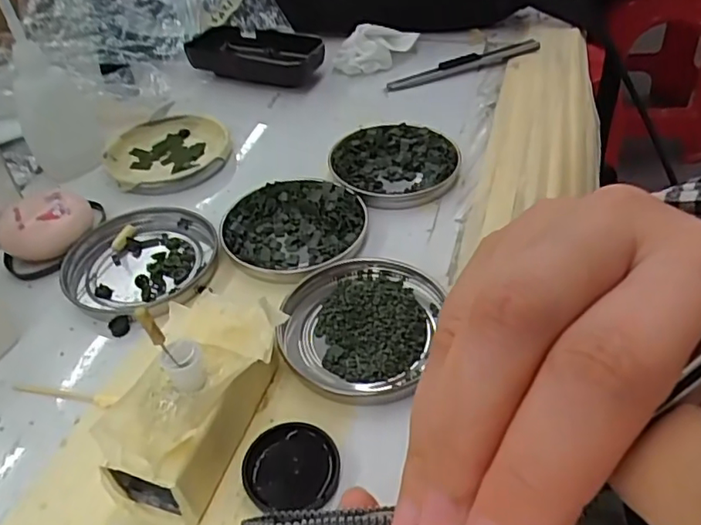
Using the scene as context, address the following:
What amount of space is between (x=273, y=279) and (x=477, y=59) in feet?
0.88

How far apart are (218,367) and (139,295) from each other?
98 millimetres

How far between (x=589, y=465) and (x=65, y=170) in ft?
1.23

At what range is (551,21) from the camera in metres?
0.51

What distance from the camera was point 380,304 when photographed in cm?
27.5

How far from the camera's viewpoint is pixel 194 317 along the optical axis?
24.4cm

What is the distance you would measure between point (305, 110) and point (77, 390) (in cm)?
26.2

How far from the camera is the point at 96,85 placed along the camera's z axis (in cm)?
45.5

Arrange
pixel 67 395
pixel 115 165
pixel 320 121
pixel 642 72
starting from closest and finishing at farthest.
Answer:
pixel 67 395 < pixel 115 165 < pixel 320 121 < pixel 642 72

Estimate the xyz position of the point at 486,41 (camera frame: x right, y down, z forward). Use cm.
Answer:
(11.6, -18.8, 50.2)

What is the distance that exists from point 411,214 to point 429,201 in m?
0.01

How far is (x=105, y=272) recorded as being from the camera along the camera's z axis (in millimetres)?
315

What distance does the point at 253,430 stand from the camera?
24.1 cm

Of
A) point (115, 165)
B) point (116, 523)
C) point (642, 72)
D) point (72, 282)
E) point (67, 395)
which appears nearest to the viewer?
point (116, 523)

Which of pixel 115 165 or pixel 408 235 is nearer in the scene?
pixel 408 235

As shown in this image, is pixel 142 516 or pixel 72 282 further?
pixel 72 282

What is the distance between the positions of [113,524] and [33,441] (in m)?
0.06

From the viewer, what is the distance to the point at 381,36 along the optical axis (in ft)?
1.54

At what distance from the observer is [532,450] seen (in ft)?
0.34

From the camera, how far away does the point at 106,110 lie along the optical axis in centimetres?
43.1

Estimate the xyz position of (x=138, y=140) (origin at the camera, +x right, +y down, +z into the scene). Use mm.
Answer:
(-146, -84, 406)

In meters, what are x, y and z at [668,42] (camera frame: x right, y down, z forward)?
(1.038, -0.720, 1.928)

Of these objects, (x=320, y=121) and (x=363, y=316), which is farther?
(x=320, y=121)
